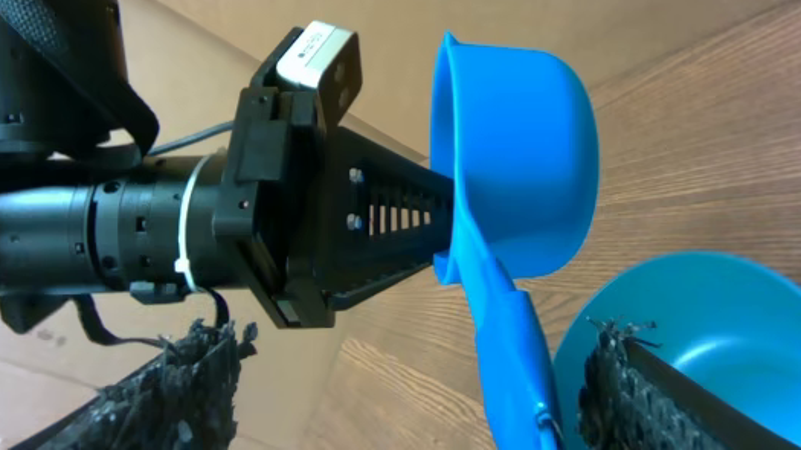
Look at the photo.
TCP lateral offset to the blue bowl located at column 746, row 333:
Right 16.6 cm.
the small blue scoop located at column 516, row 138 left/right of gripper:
Right.
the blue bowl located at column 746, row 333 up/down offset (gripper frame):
Down 10.6 cm.
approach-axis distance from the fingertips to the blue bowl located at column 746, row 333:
12.2 cm.
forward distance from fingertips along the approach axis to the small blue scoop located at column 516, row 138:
6.6 cm.
